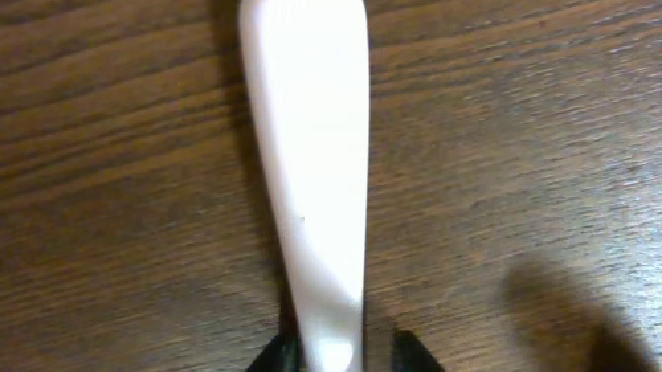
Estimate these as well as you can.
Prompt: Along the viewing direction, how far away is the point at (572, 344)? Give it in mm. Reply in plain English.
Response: From the viewpoint of this photo, the point at (572, 344) is 96 mm away.

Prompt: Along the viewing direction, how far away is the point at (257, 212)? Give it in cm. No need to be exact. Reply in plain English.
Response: The range from the camera to the point at (257, 212) is 9 cm.

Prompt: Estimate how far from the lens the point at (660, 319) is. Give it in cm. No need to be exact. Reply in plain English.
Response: The range from the camera to the point at (660, 319) is 9 cm.

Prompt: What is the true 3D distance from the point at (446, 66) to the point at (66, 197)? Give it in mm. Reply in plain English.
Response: From the point at (446, 66) to the point at (66, 197) it is 81 mm.

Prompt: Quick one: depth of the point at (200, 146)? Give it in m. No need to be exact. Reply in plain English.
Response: In camera coordinates, the point at (200, 146) has a depth of 0.09 m.

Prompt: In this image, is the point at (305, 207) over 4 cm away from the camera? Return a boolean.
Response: true

